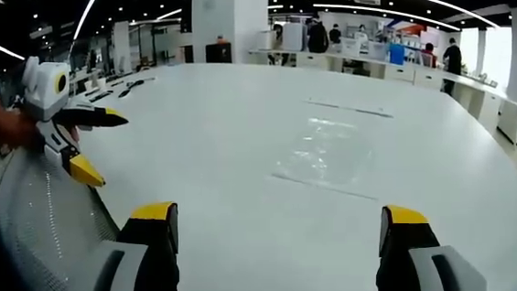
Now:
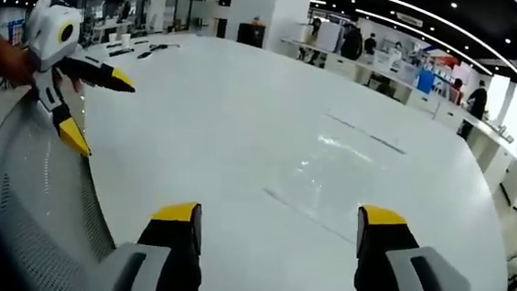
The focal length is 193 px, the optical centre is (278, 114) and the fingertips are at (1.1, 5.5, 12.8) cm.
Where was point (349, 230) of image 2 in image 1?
[364, 189]
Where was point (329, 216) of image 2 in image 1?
[340, 182]
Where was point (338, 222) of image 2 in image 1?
[351, 185]
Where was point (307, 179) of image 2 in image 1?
[308, 158]
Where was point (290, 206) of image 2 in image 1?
[300, 182]
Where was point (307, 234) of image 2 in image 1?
[325, 201]
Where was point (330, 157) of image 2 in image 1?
[324, 135]
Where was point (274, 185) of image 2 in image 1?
[279, 169]
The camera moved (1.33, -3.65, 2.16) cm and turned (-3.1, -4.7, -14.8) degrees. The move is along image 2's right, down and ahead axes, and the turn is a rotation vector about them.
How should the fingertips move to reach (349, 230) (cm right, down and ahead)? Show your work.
Match in image 1: (364, 189)
Lens distortion: too large to triangulate
Depth ≈ 22.5 cm
Right of the camera ≈ 10.1 cm
Down from the camera ≈ 16.4 cm
From the fingertips = (right, down, depth) − fingertips = (10.1, 16.4, 22.5) − (1.1, 5.5, 12.8) = (9.0, 10.9, 9.7) cm
Would closing now pinch that exact spot? no
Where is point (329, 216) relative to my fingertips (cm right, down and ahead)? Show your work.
Match in image 1: (340, 182)
Lens distortion: too large to triangulate
Depth ≈ 24.5 cm
Right of the camera ≈ 7.4 cm
Down from the camera ≈ 14.7 cm
From the fingertips = (right, down, depth) − fingertips = (7.4, 14.7, 24.5) − (1.1, 5.5, 12.8) = (6.3, 9.2, 11.7) cm
Would closing now pinch that exact spot? no
